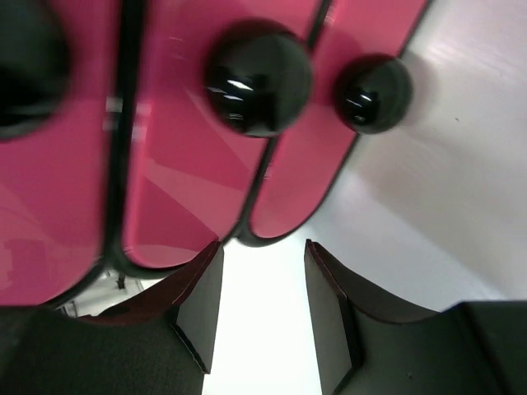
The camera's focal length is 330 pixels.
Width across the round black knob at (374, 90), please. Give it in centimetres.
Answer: About 2.8 centimetres.
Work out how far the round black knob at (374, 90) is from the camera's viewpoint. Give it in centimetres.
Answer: About 11.7 centimetres.
